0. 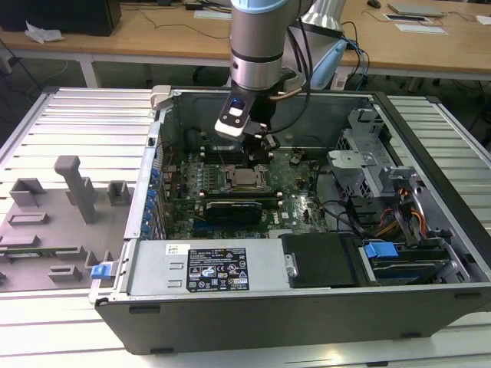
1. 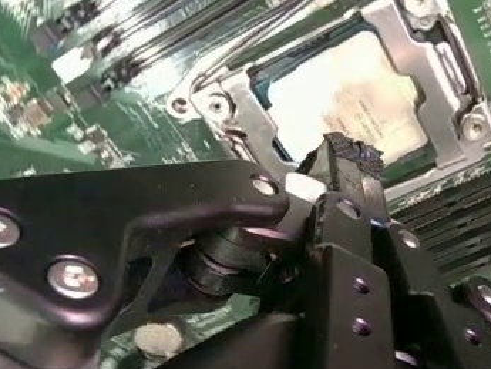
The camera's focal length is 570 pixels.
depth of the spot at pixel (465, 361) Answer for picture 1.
Approximately 0.082 metres
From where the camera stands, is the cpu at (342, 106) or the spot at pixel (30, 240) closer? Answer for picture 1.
The spot at pixel (30, 240)
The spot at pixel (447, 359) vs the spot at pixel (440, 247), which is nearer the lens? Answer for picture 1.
The spot at pixel (447, 359)
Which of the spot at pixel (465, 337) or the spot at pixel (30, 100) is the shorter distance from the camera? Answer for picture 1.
The spot at pixel (465, 337)
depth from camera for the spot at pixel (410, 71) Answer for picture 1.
Approximately 0.169 metres
